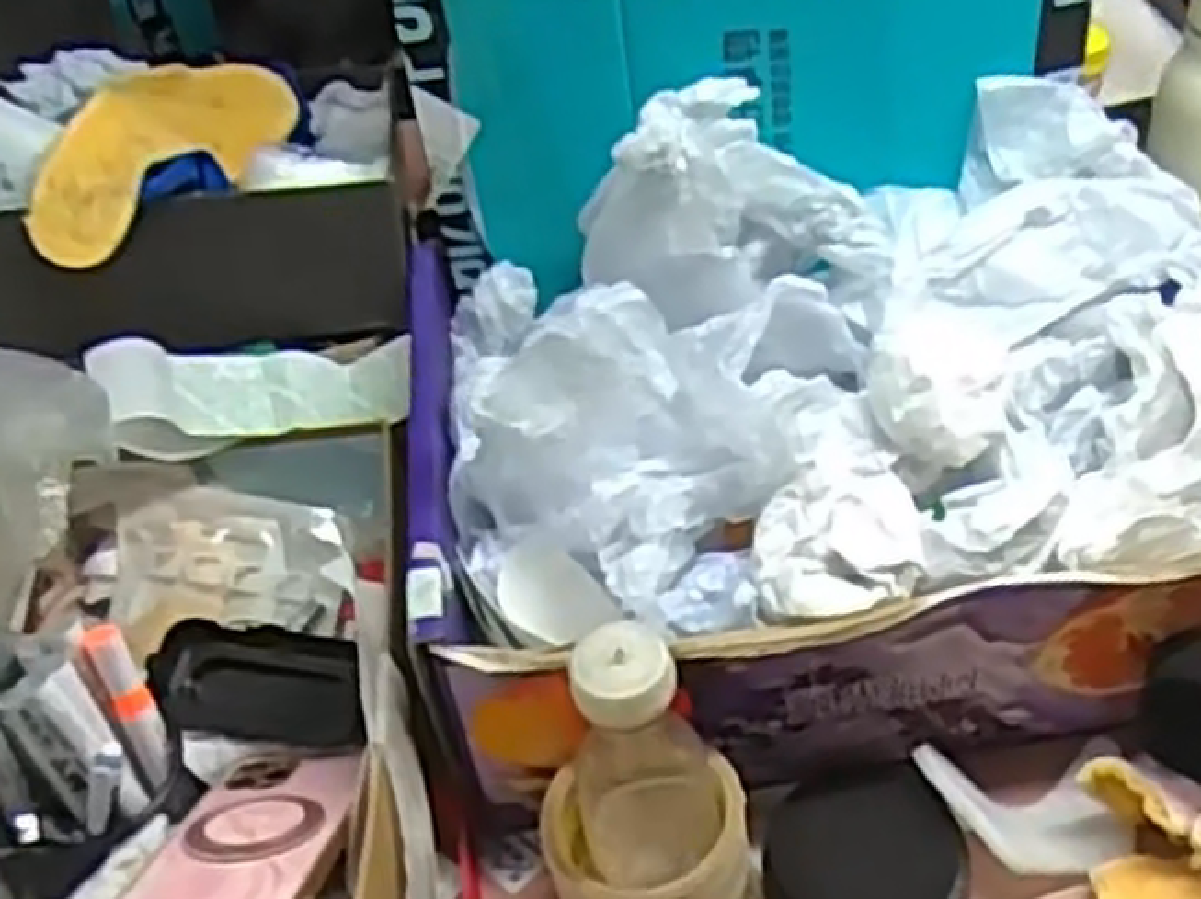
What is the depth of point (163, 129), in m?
0.761
